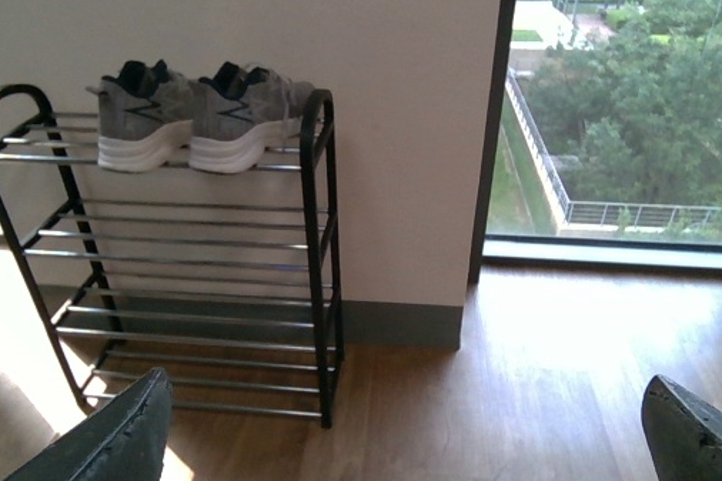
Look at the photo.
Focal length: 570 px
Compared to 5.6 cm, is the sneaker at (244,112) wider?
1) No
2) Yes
2
